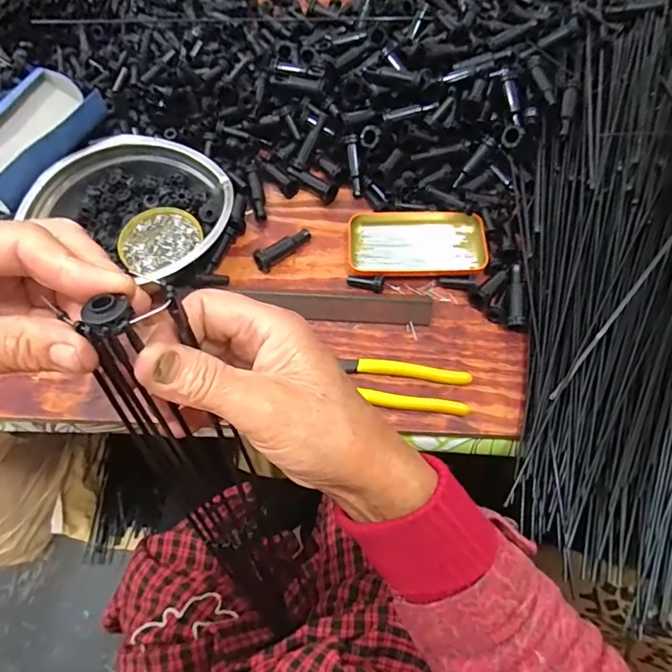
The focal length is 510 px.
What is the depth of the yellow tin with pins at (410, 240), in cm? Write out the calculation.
Edges: (348, 245), (486, 243)
Physical size: about 14.7 cm
Size in the image = sqrt((486 - 348)^2 + (245 - 243)^2) = 138 px
Distance = focal length * physical size / size in the image = 510 * 14.7 / 138 = 54.3 cm
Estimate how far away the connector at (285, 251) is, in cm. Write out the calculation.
Edges: (255, 263), (311, 235)
Physical size: about 6.6 cm
Size in the image = sqrt((311 - 255)^2 + (263 - 235)^2) = 63 px
Distance = focal length * physical size / size in the image = 510 * 6.6 / 63 = 53.4 cm
